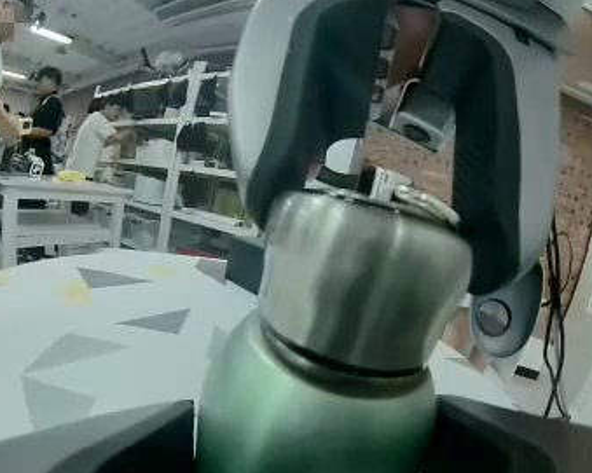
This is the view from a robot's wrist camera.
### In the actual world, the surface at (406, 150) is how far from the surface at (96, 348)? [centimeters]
A string stretched from the surface at (406, 150) to the surface at (96, 348) would measure 245 cm.

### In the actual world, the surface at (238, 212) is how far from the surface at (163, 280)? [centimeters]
A string stretched from the surface at (238, 212) to the surface at (163, 280) would measure 207 cm.

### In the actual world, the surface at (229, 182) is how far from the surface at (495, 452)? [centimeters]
A string stretched from the surface at (229, 182) to the surface at (495, 452) would measure 254 cm.

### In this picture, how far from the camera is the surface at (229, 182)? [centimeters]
Looking through the camera, the surface at (229, 182) is about 244 cm away.

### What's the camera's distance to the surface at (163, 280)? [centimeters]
The surface at (163, 280) sits 34 cm from the camera.

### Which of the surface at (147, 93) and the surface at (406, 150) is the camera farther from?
Of the surface at (147, 93) and the surface at (406, 150), the more distant from the viewpoint is the surface at (147, 93).

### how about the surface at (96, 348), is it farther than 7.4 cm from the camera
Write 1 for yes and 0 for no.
1

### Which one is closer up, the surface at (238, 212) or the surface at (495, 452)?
Out of the surface at (238, 212) and the surface at (495, 452), closest to the camera is the surface at (495, 452).

